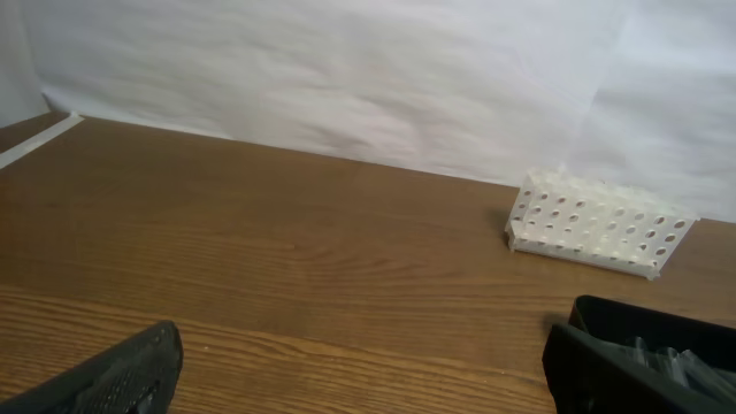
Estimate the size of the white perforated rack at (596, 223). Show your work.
Physical size ≈ 19.6 cm
Edges: (514, 206), (678, 240)
Apparent size = √((678 - 514)² + (240 - 206)²) = 167 px
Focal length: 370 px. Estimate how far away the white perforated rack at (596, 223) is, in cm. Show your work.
Distance = focal length · physical size / apparent size = 370 · 19.6 / 167 = 43.4 cm
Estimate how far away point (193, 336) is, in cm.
29.4
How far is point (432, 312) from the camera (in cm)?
35.4
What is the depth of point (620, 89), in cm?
54.8
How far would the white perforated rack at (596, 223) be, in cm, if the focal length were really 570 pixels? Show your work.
Distance = focal length · physical size / apparent size = 570 · 19.6 / 167 = 66.9 cm
